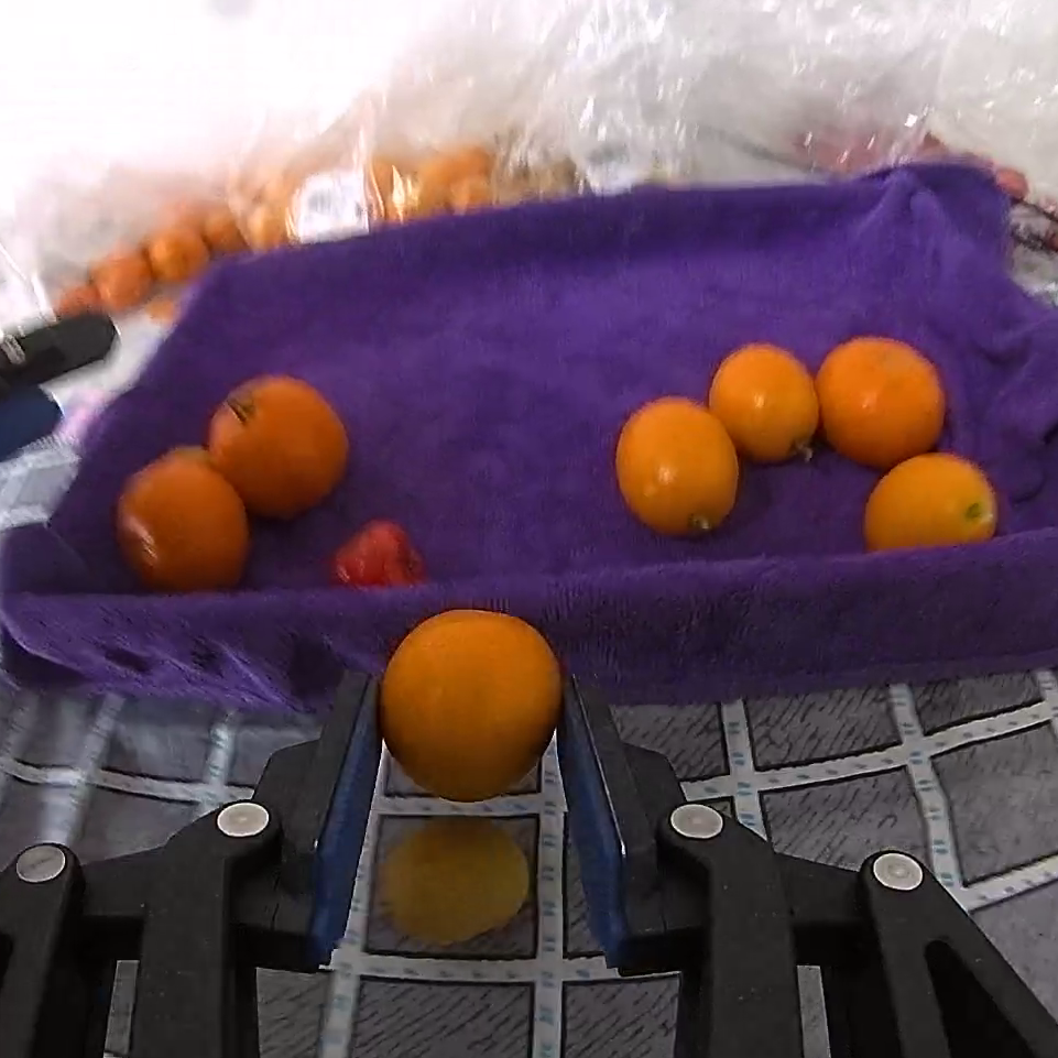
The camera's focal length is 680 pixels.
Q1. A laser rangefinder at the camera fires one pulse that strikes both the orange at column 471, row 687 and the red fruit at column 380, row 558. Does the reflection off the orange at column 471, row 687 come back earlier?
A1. yes

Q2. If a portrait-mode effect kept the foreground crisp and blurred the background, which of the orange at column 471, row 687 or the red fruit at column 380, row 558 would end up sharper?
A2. the orange

